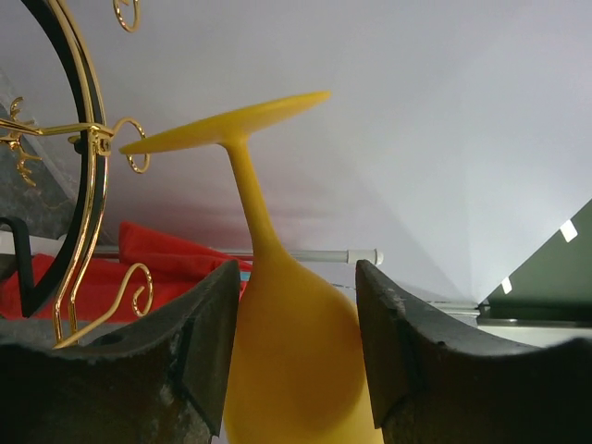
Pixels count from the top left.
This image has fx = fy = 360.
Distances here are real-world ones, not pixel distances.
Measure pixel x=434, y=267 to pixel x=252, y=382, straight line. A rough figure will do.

80 centimeters

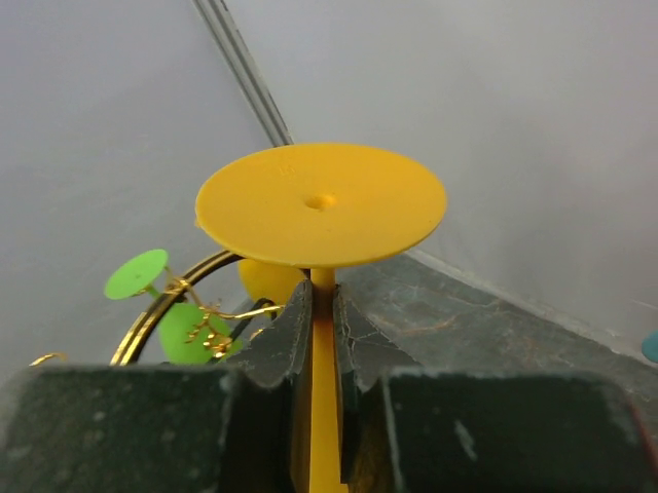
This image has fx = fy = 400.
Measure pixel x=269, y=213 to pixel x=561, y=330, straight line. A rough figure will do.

48 centimeters

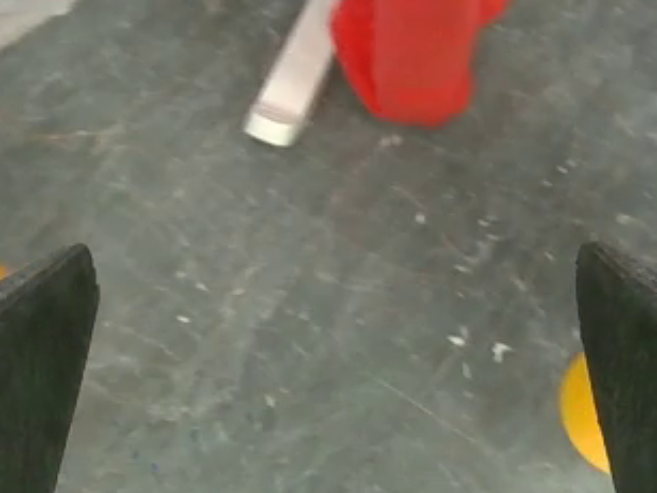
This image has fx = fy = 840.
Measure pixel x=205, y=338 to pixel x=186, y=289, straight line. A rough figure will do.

3 centimeters

